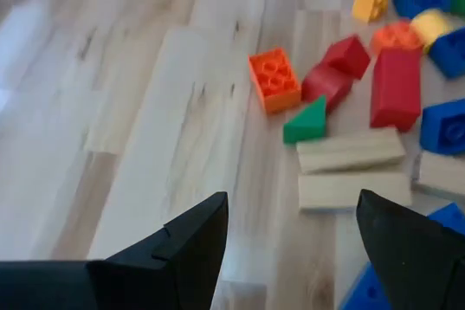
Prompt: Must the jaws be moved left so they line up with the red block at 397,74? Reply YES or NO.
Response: NO

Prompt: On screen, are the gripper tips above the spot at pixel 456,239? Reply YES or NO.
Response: YES.

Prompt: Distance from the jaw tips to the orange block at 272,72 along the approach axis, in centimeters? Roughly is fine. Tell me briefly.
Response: Close to 14 cm.

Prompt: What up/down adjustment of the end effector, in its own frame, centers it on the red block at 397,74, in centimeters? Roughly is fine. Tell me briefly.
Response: Should be 4 cm up.

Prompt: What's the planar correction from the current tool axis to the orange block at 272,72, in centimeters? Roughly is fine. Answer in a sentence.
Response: Translate 1 cm to the left and 4 cm up.

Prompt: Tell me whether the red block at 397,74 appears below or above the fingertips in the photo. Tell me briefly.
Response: The red block at 397,74 appears above the fingertips in the photo.

